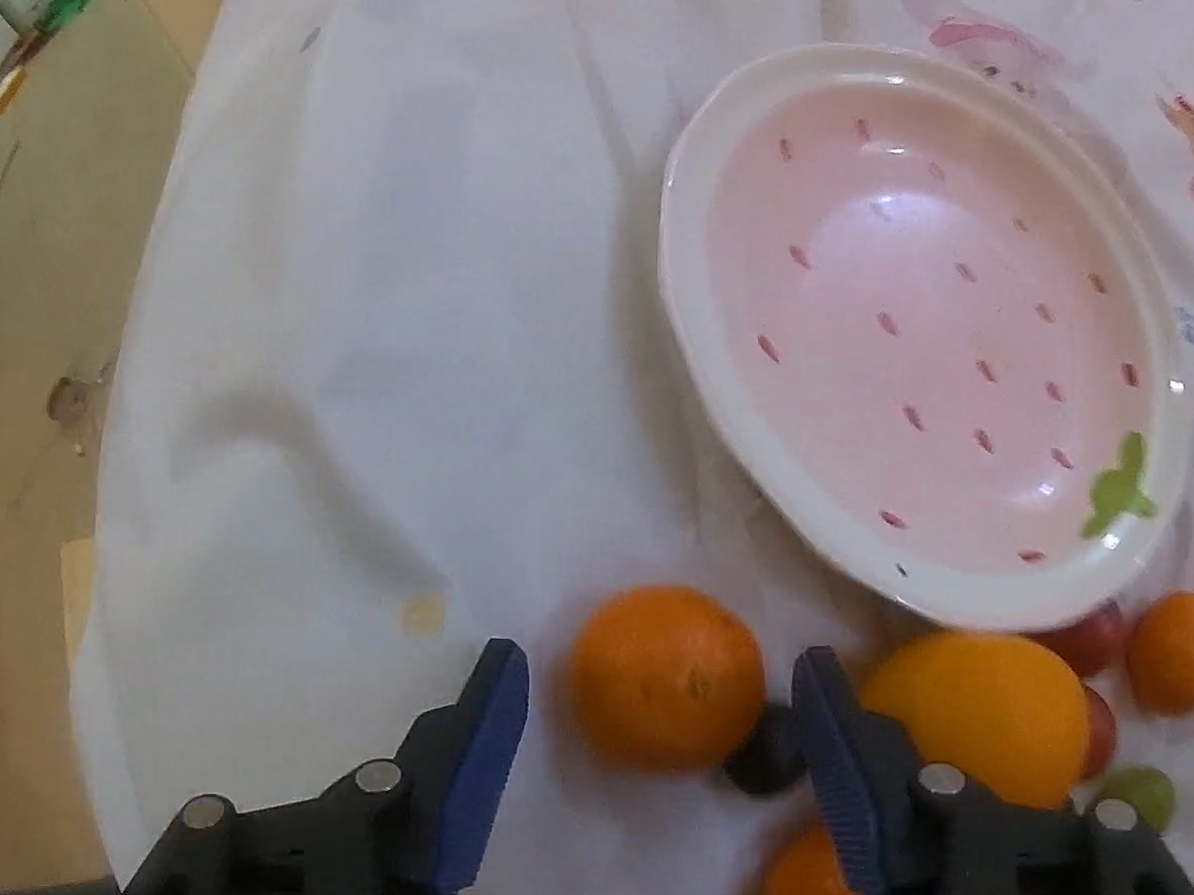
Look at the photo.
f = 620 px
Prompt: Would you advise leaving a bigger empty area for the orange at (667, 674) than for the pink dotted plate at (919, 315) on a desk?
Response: No.

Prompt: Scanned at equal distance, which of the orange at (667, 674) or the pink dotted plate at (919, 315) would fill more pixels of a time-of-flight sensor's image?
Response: The pink dotted plate.

